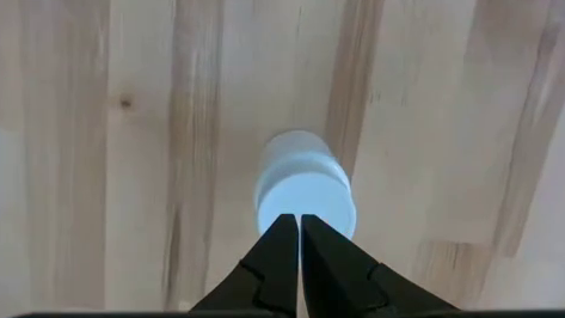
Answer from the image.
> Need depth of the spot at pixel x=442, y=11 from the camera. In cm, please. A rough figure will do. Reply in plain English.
Estimated at 19 cm.
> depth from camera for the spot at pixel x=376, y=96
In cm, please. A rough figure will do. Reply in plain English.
Maybe 20 cm.
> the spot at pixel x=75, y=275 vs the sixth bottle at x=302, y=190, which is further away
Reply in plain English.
The farther one is the spot at pixel x=75, y=275.
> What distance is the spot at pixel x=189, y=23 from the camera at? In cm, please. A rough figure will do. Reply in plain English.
Around 19 cm.
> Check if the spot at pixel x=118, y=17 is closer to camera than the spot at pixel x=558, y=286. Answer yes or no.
Yes.
